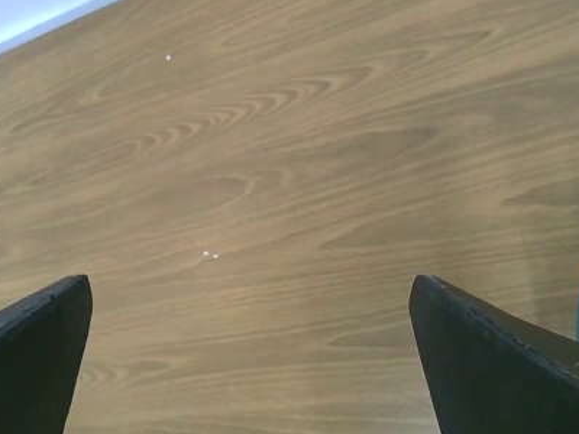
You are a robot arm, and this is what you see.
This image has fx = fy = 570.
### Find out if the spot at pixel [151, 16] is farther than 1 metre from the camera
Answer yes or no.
no

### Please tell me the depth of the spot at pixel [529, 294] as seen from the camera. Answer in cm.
about 38.5 centimetres

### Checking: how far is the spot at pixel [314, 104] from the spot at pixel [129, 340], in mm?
about 260 millimetres

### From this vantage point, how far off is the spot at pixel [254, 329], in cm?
about 45.5 centimetres

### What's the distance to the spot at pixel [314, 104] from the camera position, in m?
about 0.483 metres

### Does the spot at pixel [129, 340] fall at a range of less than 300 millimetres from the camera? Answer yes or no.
no

